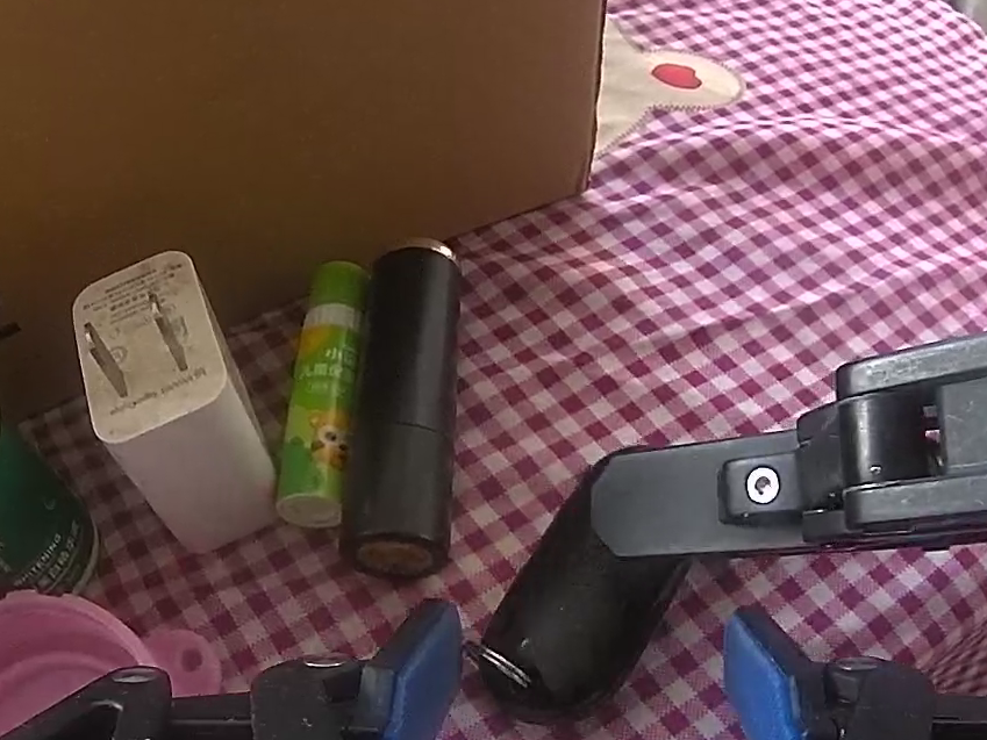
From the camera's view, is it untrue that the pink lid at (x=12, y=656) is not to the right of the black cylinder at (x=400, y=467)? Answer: no
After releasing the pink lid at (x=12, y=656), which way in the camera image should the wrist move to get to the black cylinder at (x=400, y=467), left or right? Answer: right
